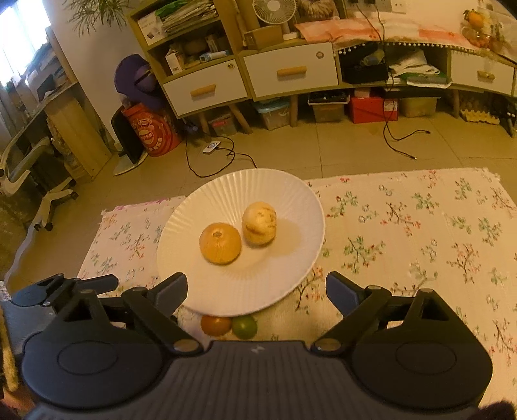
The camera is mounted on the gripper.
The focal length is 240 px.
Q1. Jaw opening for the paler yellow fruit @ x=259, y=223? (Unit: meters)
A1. Somewhere near 0.040 meters.

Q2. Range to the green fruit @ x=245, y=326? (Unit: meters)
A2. Roughly 0.226 meters.

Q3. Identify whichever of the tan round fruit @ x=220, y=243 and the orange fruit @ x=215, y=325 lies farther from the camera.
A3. I think the tan round fruit.

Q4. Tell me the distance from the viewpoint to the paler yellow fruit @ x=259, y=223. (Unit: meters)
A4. About 0.271 meters.

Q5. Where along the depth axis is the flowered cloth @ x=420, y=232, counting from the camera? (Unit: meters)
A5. 0.244 meters from the camera.

